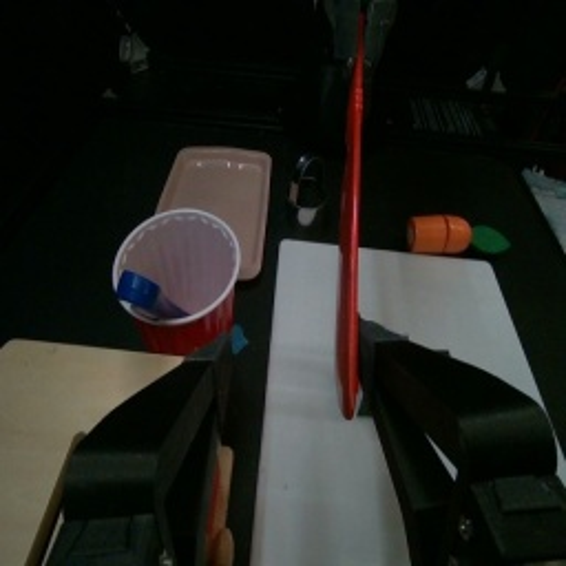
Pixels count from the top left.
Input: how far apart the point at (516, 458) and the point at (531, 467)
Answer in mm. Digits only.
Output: 3
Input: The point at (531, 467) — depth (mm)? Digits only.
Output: 65
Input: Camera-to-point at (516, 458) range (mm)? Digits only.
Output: 65
